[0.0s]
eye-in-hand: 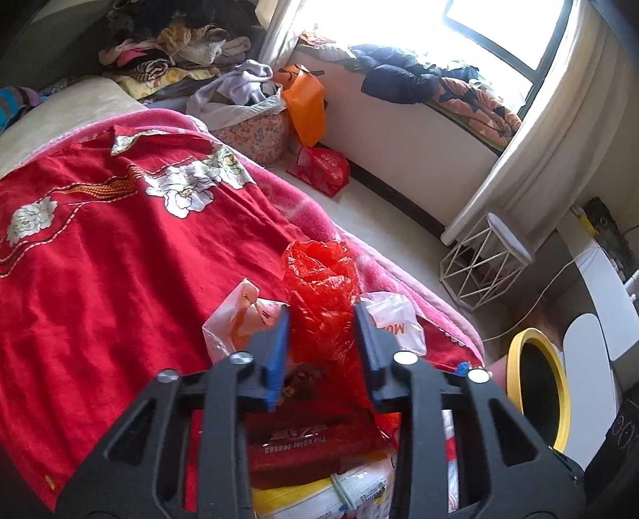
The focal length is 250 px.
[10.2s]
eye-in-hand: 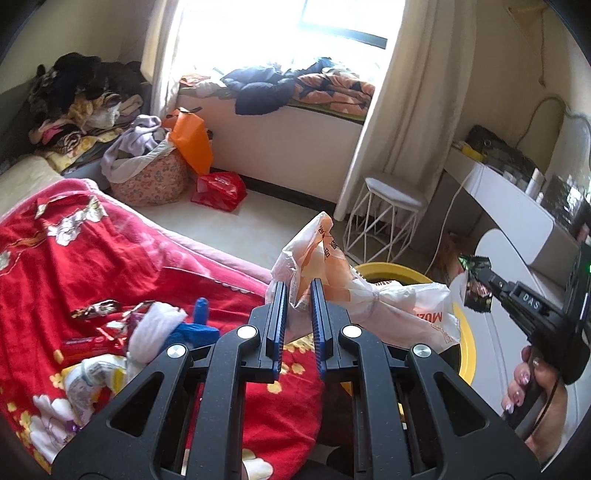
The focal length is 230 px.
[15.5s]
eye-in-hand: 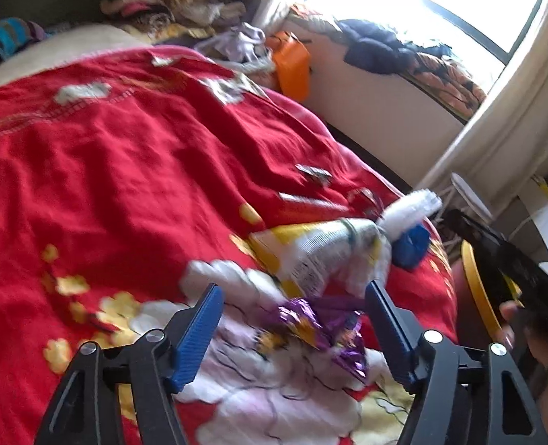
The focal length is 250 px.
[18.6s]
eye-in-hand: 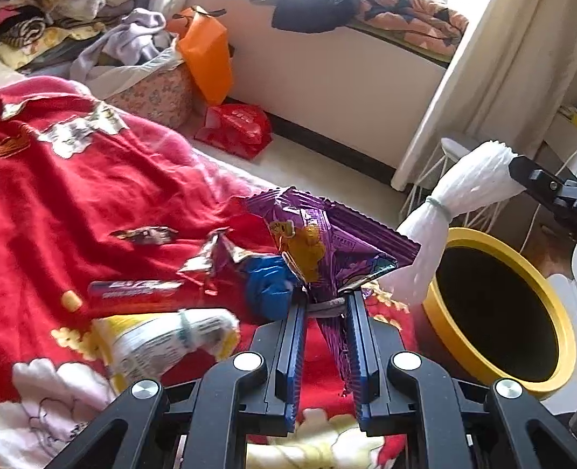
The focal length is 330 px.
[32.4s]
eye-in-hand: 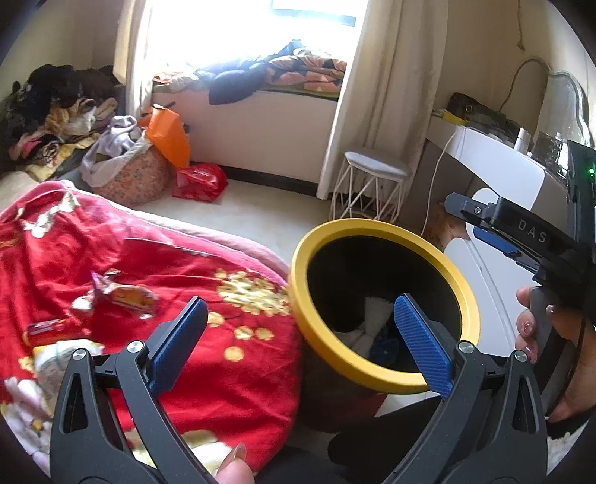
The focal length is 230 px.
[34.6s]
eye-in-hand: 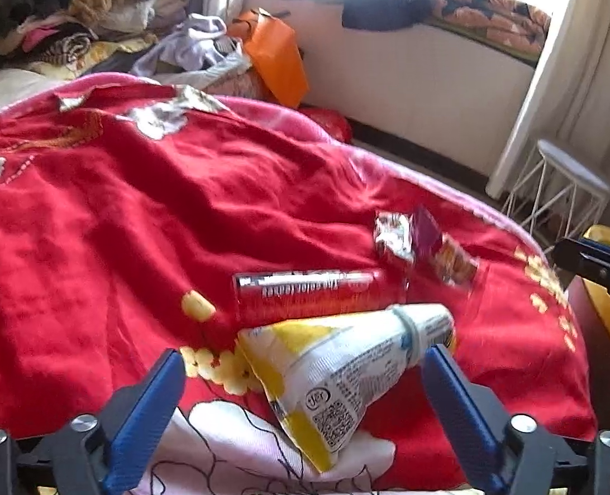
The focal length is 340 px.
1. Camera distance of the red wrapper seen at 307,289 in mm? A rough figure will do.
Roughly 170 mm from the viewpoint.
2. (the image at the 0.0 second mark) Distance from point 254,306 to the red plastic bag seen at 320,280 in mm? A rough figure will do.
41 mm
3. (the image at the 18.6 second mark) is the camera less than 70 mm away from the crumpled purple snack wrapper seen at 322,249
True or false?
false
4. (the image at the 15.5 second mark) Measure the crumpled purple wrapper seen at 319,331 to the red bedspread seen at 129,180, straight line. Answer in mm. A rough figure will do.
My estimate is 182 mm.
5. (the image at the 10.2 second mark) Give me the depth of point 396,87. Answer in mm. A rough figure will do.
Somewhere near 864 mm.
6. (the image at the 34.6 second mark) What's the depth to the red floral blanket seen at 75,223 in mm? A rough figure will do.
The camera is 210 mm from the red floral blanket seen at 75,223.
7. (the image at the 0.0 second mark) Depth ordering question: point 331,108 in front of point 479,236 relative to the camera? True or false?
false
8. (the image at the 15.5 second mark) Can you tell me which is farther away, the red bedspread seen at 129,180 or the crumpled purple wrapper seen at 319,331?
The red bedspread is deeper.
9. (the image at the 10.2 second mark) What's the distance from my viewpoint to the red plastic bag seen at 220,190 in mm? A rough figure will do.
The red plastic bag seen at 220,190 sits about 1340 mm away.
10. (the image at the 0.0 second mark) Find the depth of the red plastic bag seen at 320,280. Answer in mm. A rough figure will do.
It's roughly 120 mm from the lens.
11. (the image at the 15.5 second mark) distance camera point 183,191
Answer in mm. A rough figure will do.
Roughly 201 mm from the viewpoint.
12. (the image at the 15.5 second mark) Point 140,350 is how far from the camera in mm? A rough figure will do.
Looks like 65 mm.
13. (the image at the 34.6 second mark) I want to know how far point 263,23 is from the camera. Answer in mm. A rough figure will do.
Maybe 1168 mm.
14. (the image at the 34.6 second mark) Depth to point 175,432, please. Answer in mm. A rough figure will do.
114 mm.
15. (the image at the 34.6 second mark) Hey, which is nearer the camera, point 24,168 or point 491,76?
Point 24,168, by the look of it.
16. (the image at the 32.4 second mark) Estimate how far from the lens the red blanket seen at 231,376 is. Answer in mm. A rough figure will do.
Estimated at 164 mm.
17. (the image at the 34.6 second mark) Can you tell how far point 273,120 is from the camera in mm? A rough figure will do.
Depth: 375 mm.
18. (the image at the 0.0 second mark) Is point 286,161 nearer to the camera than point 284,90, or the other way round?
Point 284,90 is closer.
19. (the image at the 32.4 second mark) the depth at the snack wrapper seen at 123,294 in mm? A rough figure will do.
Around 182 mm.
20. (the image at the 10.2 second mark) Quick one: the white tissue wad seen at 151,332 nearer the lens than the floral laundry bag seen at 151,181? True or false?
true
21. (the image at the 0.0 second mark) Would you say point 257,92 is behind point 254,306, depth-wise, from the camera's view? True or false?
true
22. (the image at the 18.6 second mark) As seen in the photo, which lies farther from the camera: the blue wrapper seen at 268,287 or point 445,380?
the blue wrapper seen at 268,287
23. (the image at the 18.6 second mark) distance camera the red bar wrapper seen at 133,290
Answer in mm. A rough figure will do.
That's 229 mm.
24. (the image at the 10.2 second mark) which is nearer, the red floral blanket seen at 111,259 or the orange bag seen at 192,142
Looks like the red floral blanket.
